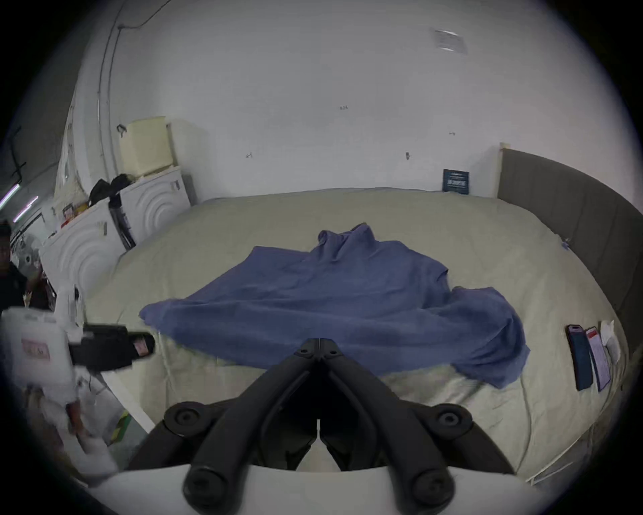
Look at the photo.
What's the depth to the blue shirt at (329, 299)? [centimeters] 29.9 centimetres
Does pixel (171, 331) appear closer to the camera than pixel (456, 148) in this picture? Return a boolean. true
